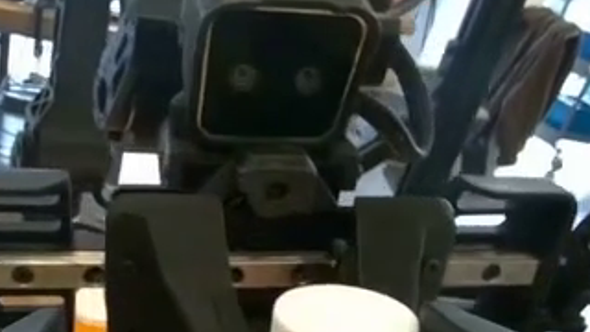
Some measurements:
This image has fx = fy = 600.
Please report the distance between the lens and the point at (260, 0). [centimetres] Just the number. 15.9
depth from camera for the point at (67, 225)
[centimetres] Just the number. 16.3
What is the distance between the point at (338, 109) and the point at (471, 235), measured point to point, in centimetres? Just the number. 5.8
